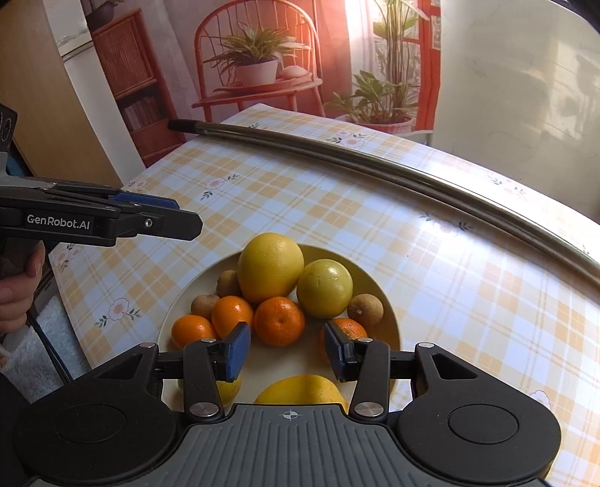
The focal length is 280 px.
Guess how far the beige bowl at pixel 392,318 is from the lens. About 19.9 centimeters
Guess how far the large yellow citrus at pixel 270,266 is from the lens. About 21.9 centimeters
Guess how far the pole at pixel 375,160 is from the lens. About 33.8 centimeters
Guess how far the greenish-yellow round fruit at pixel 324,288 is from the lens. About 20.9 centimeters
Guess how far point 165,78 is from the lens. About 73.7 centimeters
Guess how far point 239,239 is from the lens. About 31.7 centimeters
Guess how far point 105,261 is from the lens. About 33.2 centimeters
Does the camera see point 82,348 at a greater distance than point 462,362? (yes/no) Yes
